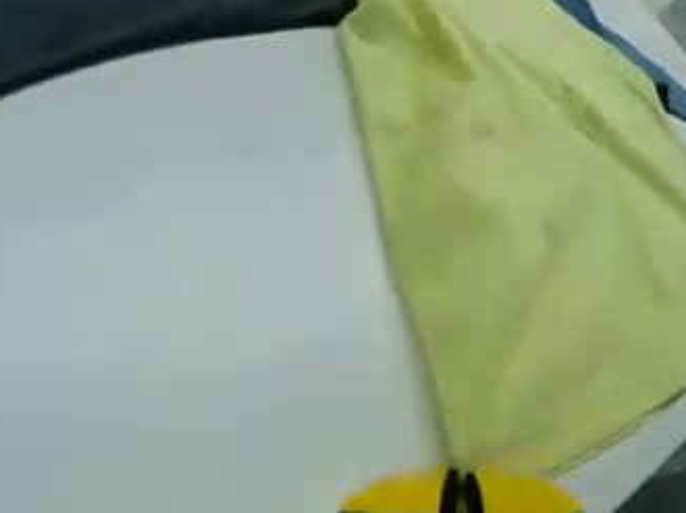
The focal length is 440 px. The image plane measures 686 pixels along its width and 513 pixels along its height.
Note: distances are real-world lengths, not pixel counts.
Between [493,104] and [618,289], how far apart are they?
4.33 inches

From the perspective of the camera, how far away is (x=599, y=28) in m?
0.367

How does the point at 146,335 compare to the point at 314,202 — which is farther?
the point at 314,202

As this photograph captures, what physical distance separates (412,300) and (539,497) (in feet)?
0.252

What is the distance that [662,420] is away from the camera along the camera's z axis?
0.512 ft

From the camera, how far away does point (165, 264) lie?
0.400 feet

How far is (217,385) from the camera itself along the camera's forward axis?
0.111 metres

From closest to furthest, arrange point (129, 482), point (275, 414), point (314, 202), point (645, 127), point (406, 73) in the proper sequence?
point (129, 482) < point (275, 414) < point (314, 202) < point (406, 73) < point (645, 127)

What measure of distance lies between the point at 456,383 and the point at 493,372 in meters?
0.014

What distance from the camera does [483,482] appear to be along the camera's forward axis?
0.093 meters

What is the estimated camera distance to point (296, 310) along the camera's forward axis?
12.9cm

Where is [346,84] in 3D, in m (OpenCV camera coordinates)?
(-0.002, -0.076, 0.184)

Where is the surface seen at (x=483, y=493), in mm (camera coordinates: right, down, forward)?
(30, 56, 88)

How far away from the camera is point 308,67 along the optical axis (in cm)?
18.2

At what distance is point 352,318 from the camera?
13.3 cm

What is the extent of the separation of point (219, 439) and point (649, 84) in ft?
1.492

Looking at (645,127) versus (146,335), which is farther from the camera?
(645,127)

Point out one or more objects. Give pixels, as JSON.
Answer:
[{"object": "white table", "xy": [84, 422]}]
